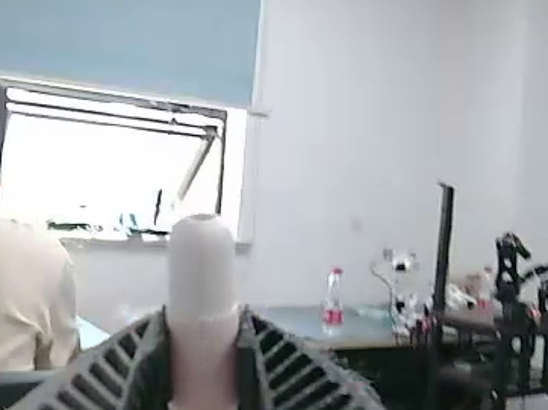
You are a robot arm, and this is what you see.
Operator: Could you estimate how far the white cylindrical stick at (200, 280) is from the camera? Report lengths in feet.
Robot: about 0.4 ft
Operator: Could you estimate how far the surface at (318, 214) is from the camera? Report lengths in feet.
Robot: about 9.2 ft
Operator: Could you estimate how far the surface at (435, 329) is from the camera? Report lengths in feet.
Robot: about 7.2 ft
